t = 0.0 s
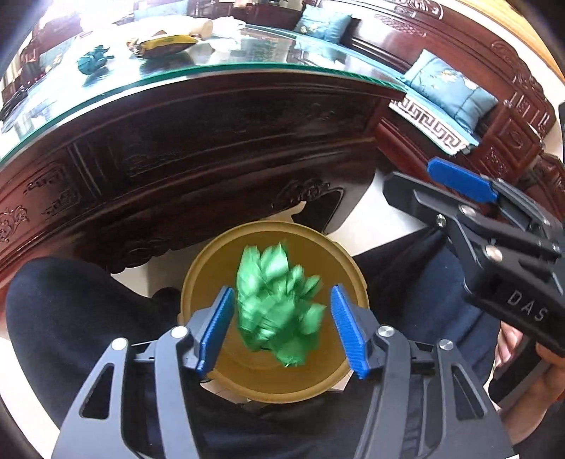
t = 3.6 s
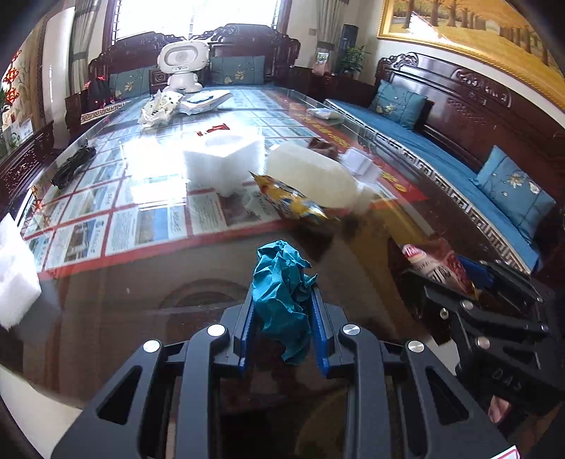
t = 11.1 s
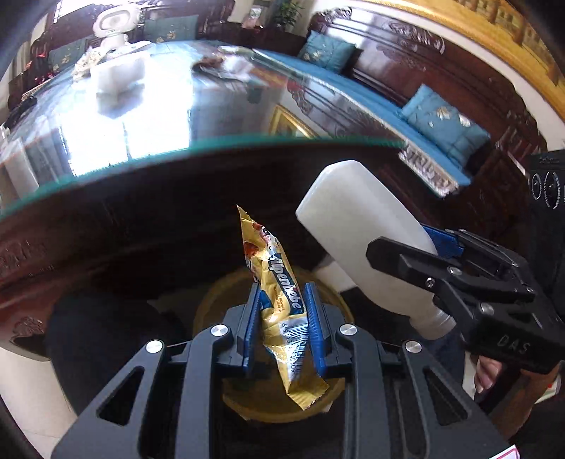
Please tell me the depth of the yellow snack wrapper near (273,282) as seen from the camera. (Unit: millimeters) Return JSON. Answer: {"value_mm": 112}
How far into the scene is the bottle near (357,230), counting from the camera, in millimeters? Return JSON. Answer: {"value_mm": 118}
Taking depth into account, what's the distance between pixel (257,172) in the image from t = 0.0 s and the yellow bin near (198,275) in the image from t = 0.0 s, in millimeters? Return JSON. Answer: {"value_mm": 169}
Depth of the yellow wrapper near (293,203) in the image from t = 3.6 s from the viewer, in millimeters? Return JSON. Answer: {"value_mm": 224}
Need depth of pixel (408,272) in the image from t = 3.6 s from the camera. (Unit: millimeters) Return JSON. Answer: {"value_mm": 111}
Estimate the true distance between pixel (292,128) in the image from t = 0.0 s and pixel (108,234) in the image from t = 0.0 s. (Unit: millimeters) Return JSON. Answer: {"value_mm": 286}
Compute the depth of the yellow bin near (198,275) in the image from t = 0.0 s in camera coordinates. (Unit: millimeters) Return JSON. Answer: {"value_mm": 290}
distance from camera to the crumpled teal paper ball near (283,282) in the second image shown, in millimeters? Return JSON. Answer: {"value_mm": 101}
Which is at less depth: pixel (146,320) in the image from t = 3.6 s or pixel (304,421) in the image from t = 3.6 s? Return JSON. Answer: {"value": "pixel (304,421) in the image from t = 3.6 s"}
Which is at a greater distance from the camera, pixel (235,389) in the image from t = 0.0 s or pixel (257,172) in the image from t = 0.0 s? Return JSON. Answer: {"value": "pixel (257,172) in the image from t = 0.0 s"}
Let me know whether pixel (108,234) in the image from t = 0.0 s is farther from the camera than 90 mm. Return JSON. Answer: {"value": true}
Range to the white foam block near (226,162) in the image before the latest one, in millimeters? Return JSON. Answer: {"value_mm": 224}
